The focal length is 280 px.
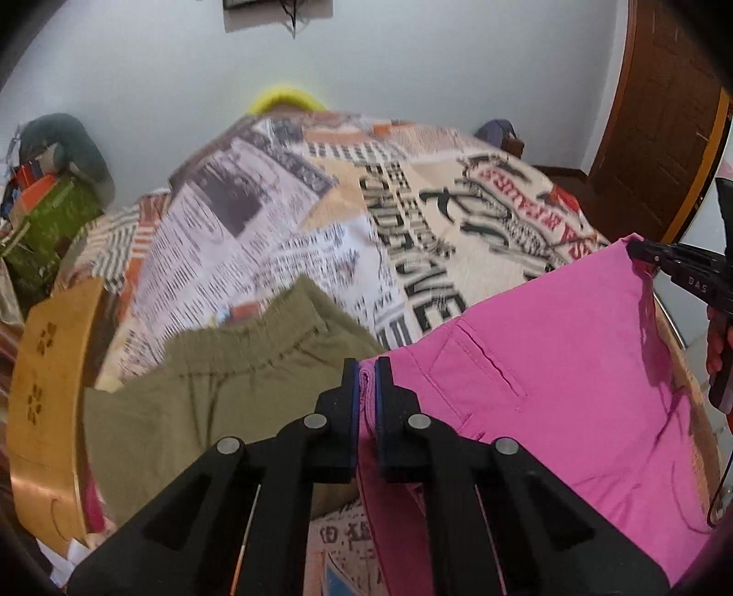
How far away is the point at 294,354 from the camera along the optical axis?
23.4 centimetres

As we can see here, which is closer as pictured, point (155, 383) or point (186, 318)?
point (155, 383)

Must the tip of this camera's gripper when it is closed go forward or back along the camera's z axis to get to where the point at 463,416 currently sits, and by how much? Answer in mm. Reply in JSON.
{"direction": "back", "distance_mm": 33}

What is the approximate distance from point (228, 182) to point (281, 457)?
380mm

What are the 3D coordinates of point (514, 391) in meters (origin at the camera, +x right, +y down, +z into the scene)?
(0.061, 0.040, 0.101)

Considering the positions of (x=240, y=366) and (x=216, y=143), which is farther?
(x=216, y=143)

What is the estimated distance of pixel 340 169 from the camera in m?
0.35

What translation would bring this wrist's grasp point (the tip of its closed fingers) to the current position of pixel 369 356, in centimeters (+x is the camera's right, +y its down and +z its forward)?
(0.2, 1.1, 7.8)

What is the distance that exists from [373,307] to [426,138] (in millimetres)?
341

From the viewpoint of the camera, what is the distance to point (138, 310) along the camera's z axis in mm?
279

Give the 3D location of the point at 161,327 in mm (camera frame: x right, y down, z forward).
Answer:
(-235, 36, 256)

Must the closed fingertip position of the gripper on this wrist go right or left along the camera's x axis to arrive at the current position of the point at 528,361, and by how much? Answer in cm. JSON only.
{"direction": "right", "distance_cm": 7.3}

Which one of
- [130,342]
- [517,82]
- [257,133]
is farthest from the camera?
[517,82]

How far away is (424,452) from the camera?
0.07 metres

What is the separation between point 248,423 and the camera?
201 mm

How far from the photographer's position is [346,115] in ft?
1.40

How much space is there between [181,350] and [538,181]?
533mm

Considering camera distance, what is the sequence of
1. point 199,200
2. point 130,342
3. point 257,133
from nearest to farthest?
point 130,342, point 199,200, point 257,133

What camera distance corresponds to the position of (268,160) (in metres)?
0.34

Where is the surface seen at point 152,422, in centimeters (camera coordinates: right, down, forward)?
(-20.1, 11.8, 18.5)

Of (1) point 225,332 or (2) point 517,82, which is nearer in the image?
(1) point 225,332

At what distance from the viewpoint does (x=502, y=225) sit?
319 mm

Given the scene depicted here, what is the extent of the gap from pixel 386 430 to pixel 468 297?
0.17 m

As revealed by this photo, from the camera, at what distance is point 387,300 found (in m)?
0.24

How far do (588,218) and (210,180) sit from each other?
6.155 feet

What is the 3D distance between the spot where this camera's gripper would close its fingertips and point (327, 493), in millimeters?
114

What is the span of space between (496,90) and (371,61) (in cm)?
68.5
